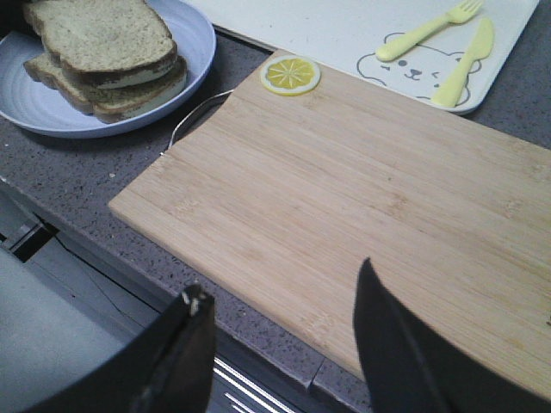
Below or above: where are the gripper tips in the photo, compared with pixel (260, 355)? The gripper tips appear above pixel (260, 355) in the photo.
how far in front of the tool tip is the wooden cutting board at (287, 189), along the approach The wooden cutting board at (287, 189) is 215 millimeters ahead.
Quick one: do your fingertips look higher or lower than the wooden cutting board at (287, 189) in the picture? In the picture, the fingertips appear lower than the wooden cutting board at (287, 189).
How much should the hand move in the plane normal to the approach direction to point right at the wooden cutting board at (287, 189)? To center the wooden cutting board at (287, 189) on the tool axis, the gripper moves 7 millimeters right and 41 millimeters down.
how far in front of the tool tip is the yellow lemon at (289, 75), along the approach The yellow lemon at (289, 75) is 327 millimeters ahead.
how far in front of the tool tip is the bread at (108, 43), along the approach The bread at (108, 43) is 310 millimeters ahead.
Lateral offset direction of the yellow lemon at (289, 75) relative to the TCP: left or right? Pretty sure it's right.
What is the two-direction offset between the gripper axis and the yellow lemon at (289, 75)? In the gripper's own frame, pointing the fingers straight at the yellow lemon at (289, 75) calls for a shift of 11 millimeters right and 37 millimeters up.
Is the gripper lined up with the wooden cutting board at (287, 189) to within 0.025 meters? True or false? false
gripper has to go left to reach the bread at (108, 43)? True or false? true
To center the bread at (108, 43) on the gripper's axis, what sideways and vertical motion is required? The alignment correction needed for the bread at (108, 43) in the gripper's frame is 154 millimeters left and 65 millimeters up.
